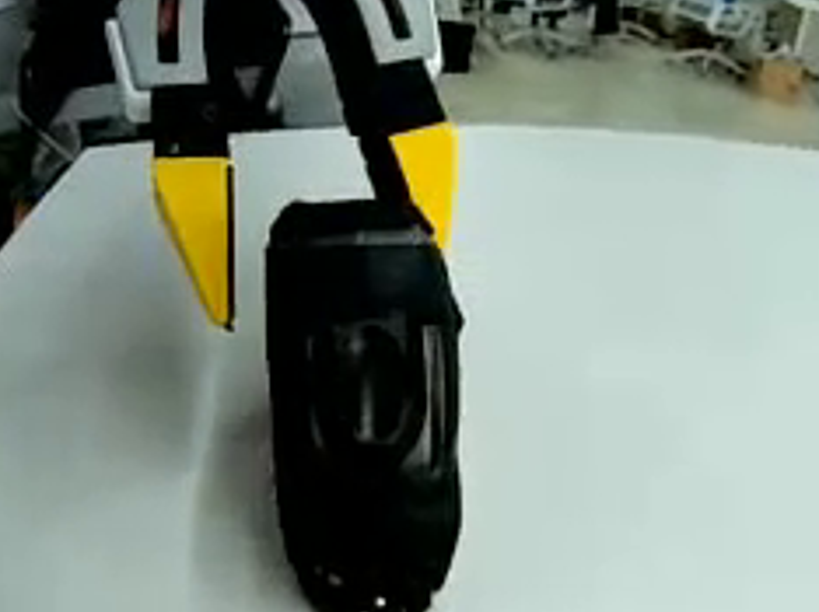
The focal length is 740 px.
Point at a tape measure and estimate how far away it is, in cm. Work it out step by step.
Pixel: (362, 393)
Opposite edges: (271, 423), (456, 423)
Size in pixels = 456 - 271 = 185 px
True size: about 4.5 cm
Distance from the camera = focal length * true size / size in pixels = 740 * 4.5 / 185 = 18.0 cm
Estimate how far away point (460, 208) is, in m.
0.41
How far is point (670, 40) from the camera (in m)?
4.24
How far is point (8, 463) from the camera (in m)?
0.23
